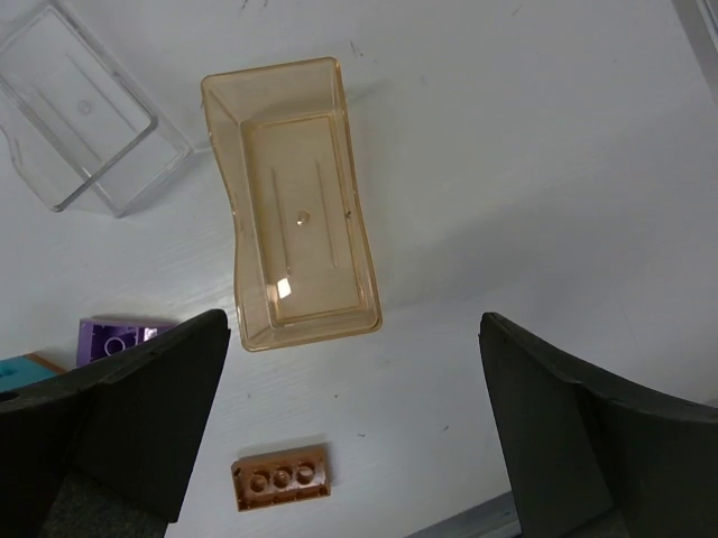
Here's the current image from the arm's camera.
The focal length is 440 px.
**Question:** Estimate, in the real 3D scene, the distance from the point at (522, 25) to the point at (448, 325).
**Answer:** The real-world distance between the point at (522, 25) and the point at (448, 325) is approximately 22.7 centimeters.

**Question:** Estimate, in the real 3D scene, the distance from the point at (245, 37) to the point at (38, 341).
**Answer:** The real-world distance between the point at (245, 37) and the point at (38, 341) is approximately 26.1 centimeters.

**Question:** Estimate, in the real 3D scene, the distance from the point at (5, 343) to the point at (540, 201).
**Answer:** The real-world distance between the point at (5, 343) and the point at (540, 201) is approximately 39.2 centimeters.

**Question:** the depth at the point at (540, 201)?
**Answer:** The point at (540, 201) sits 31.7 centimeters from the camera.

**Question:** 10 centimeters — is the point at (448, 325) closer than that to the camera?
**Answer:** nope

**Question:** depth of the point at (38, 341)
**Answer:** In this image, the depth of the point at (38, 341) is roughly 30.6 centimeters.

